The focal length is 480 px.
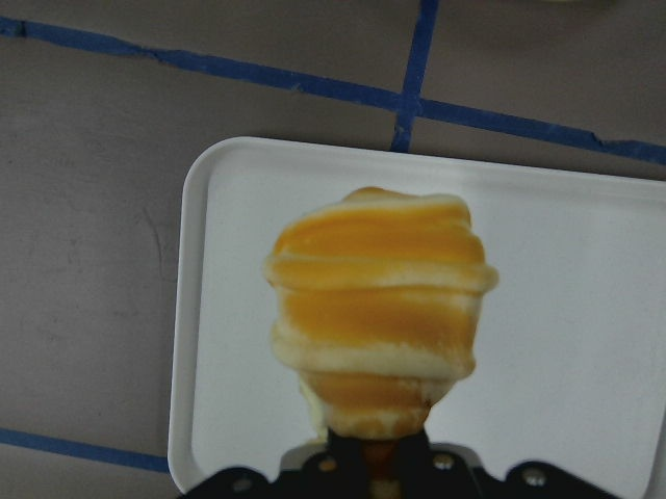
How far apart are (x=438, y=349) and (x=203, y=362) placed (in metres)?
0.198

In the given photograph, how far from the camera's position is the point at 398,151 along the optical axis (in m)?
0.267

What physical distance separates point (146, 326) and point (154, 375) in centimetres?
3.0

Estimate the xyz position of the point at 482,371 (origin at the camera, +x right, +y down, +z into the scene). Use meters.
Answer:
(0.087, 0.071, 0.284)

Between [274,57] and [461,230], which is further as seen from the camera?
[274,57]

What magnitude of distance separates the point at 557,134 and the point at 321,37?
13.9cm

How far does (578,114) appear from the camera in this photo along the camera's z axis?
264 millimetres

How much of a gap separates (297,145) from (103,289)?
14.0 centimetres

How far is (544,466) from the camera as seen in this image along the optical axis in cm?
10.7

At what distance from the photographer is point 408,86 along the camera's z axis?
26.2cm

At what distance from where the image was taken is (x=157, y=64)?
0.851 feet

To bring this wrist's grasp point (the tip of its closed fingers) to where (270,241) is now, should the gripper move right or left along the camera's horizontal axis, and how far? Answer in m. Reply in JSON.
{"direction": "left", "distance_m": 0.048}

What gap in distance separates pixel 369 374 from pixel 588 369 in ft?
0.728

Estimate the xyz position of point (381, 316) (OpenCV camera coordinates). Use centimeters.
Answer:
(1.1, 1.6, 11.6)

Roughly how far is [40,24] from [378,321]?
25.8 centimetres

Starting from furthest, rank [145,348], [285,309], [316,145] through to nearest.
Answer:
1. [145,348]
2. [316,145]
3. [285,309]

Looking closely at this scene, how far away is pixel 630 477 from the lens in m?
0.290

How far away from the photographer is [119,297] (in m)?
0.280

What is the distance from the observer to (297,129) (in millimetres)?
265

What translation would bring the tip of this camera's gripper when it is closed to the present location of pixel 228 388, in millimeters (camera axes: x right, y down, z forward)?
(-74, 23, 124)

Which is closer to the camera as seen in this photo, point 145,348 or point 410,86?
point 410,86

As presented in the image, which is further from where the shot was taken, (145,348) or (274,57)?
(145,348)

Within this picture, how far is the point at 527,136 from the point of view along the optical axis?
266 mm

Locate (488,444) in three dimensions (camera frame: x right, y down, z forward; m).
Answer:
(0.093, 0.116, 0.290)

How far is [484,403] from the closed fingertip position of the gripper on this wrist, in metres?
0.151

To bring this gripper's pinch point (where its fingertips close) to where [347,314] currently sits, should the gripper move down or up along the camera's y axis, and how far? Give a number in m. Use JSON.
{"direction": "up", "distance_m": 0.042}

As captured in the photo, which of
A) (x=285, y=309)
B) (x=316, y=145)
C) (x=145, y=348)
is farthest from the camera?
(x=145, y=348)
